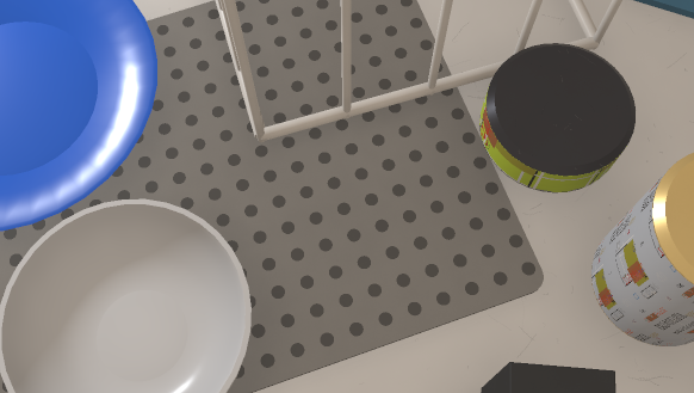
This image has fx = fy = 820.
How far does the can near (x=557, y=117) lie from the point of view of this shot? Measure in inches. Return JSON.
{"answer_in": 18.4}
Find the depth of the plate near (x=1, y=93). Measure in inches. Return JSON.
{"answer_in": 20.1}
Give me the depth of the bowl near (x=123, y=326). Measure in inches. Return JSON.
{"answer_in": 18.0}
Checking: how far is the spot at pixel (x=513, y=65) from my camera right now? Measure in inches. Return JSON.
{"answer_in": 18.9}
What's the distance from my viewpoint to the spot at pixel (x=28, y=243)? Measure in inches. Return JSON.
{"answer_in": 18.9}
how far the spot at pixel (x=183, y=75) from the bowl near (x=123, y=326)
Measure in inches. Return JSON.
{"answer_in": 6.4}
